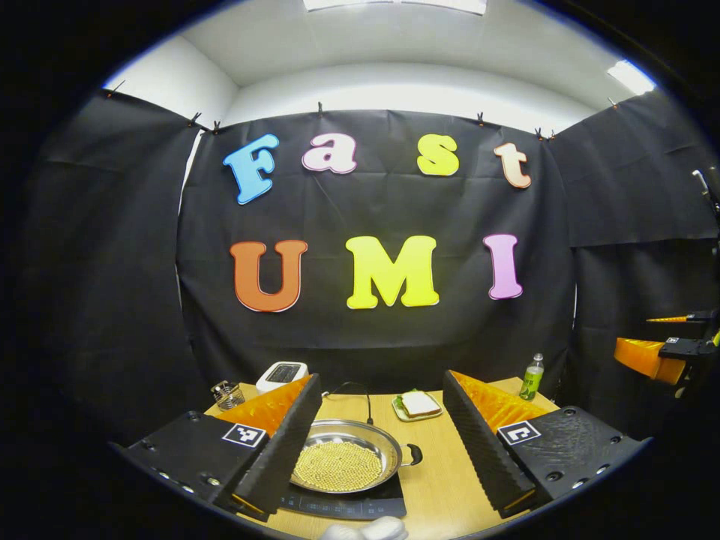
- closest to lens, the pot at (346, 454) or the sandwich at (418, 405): The pot
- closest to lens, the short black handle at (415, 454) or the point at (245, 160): The short black handle at (415, 454)
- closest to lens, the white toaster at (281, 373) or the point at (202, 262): The white toaster at (281, 373)
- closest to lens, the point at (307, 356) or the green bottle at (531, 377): The green bottle at (531, 377)
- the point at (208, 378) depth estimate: 80.4cm
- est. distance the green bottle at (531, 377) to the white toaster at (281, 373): 75.0cm
